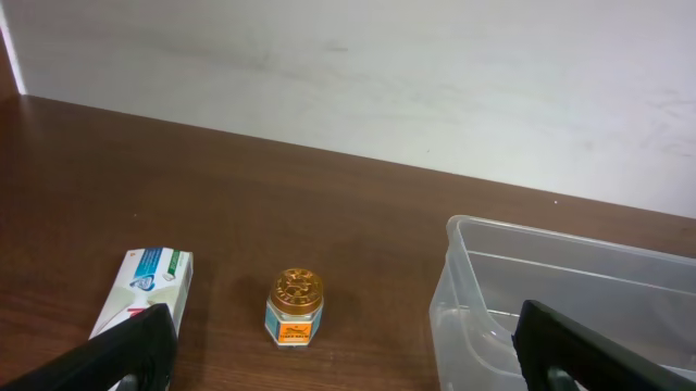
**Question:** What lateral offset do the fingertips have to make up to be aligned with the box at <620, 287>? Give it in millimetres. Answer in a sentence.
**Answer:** The side-to-side move that centers the gripper on the box at <620, 287> is 245 mm right.

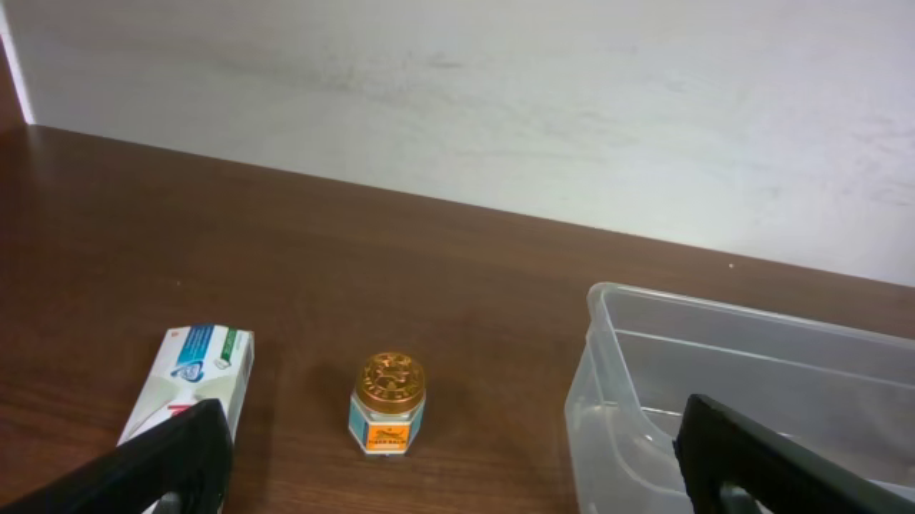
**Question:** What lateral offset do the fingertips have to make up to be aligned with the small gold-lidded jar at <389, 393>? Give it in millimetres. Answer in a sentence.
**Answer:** The side-to-side move that centers the gripper on the small gold-lidded jar at <389, 393> is 38 mm left.

